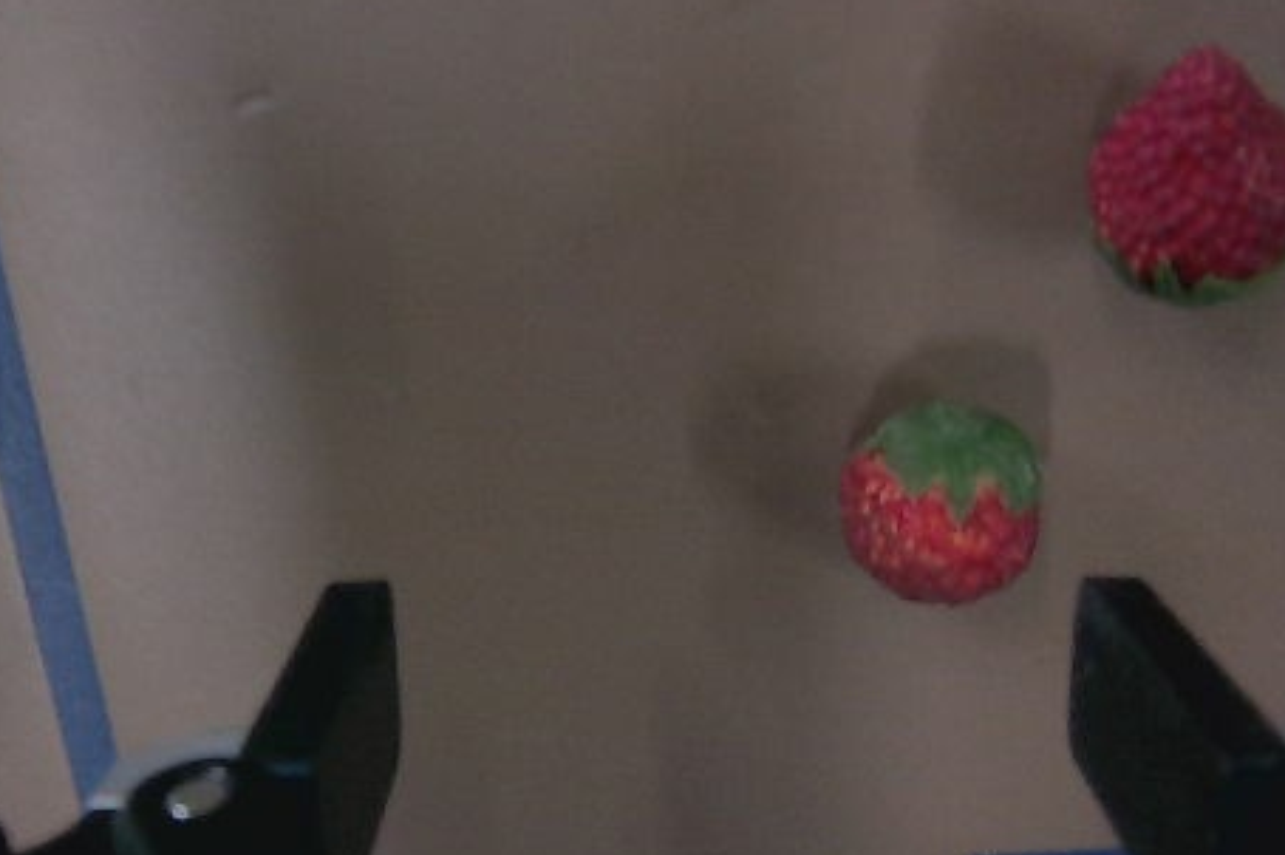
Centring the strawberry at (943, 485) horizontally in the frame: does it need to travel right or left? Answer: left
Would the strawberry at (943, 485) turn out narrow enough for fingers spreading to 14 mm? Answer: No.
